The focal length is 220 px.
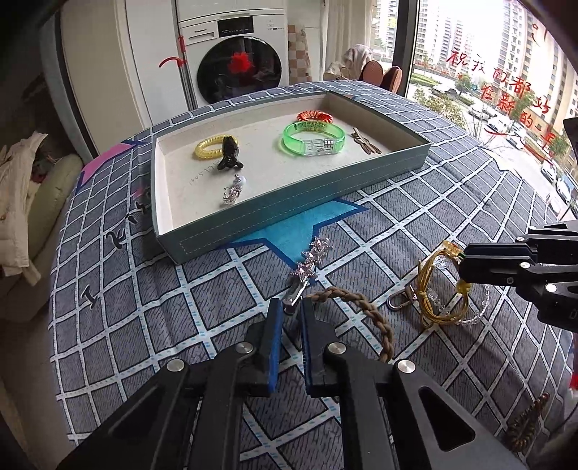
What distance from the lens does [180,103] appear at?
959 mm

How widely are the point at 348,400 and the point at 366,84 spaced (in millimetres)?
695

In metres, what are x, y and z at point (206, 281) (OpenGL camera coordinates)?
(-0.060, -0.024, -0.150)

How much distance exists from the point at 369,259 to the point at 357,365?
101 mm

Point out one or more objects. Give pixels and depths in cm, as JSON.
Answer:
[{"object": "star hair clip", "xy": [307, 268], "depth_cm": 15.3}]

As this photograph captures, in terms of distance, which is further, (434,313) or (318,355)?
(434,313)

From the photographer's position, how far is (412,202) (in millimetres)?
194

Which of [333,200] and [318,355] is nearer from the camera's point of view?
[318,355]

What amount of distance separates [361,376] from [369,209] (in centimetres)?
15.5

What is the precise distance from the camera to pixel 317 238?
16.9cm

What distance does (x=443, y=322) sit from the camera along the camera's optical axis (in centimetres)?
11.7

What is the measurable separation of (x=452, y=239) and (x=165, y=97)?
137.8 centimetres

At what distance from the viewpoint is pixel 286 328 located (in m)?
0.130

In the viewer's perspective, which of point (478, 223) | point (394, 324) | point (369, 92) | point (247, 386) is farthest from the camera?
point (369, 92)

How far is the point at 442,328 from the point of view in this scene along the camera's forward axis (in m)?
0.122

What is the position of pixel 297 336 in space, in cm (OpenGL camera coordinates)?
(0.4, -5.3, -12.7)

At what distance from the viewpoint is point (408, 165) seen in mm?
210

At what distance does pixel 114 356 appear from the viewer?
113 mm
